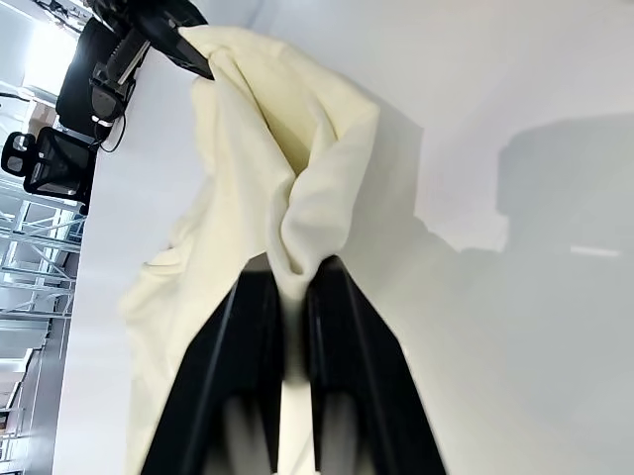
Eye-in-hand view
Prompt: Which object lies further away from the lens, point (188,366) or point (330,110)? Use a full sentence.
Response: Of point (188,366) and point (330,110), the one sitting further away is point (330,110).

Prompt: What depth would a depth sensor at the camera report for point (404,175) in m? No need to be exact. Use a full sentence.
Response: The distance from the camera to point (404,175) comes out to 0.13 m.

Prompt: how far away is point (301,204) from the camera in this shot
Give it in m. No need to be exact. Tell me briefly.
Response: Point (301,204) has a depth from the camera of 0.10 m.

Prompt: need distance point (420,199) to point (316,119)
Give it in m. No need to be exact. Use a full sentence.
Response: Point (316,119) lies at a distance from point (420,199) of about 0.06 m.

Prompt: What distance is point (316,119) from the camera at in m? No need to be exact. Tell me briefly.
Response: The z-distance from the camera to point (316,119) is 0.13 m.

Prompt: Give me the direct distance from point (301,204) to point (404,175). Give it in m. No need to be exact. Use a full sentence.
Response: Point (404,175) lies at a distance from point (301,204) of about 0.06 m.

